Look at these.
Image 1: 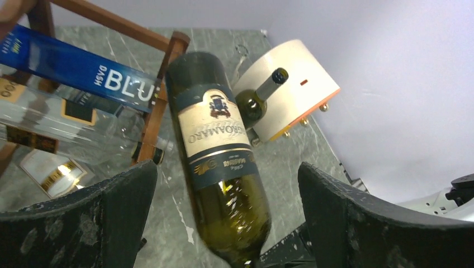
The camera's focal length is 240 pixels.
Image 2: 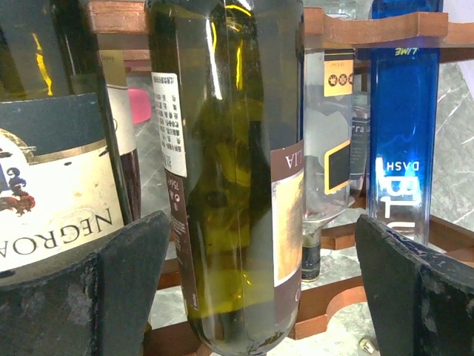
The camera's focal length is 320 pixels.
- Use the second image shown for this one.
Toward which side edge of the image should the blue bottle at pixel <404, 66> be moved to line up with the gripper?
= left
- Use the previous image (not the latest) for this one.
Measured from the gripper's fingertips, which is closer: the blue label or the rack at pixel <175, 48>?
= rack
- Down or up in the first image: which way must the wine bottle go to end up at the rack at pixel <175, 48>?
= up
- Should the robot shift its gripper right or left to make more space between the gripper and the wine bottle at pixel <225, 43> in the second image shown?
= right
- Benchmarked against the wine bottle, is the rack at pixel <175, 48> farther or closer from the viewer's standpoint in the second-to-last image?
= farther
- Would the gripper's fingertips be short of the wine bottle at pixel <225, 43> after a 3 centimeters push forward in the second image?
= yes
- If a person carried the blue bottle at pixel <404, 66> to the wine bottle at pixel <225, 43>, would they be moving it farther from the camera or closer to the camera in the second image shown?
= closer
